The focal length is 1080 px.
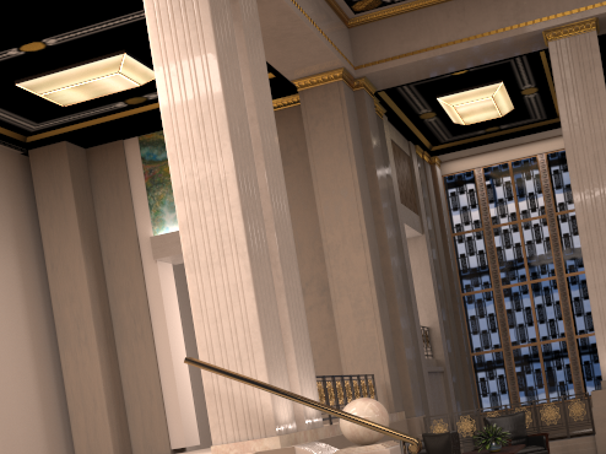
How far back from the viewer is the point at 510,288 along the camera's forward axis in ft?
78.0

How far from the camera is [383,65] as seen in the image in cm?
1733

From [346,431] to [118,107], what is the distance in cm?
855

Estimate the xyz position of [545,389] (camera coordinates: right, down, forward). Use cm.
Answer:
(525, 350, 2327)

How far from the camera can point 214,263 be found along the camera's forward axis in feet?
36.1

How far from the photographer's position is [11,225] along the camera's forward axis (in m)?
17.7

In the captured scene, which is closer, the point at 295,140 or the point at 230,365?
the point at 230,365

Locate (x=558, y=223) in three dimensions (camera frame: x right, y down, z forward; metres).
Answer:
(5.49, -0.04, 23.67)

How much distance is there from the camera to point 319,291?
1736 cm

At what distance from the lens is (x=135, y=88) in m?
16.8

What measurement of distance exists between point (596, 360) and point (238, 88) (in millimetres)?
13941

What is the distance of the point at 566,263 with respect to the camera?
77.2 feet

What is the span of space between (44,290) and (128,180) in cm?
232

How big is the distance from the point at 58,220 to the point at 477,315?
10.0 m

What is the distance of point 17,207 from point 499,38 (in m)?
8.09

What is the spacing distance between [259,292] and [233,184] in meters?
1.11

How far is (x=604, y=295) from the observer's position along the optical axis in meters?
16.1

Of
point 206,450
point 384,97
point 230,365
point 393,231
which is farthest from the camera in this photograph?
point 384,97

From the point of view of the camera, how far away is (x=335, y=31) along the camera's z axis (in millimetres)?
16599

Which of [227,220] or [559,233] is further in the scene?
[559,233]

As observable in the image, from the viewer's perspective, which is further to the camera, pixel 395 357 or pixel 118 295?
pixel 118 295

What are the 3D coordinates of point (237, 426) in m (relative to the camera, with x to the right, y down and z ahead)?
(-0.66, 1.99, 10.73)

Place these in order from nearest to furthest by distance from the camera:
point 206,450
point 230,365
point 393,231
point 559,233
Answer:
1. point 230,365
2. point 206,450
3. point 393,231
4. point 559,233
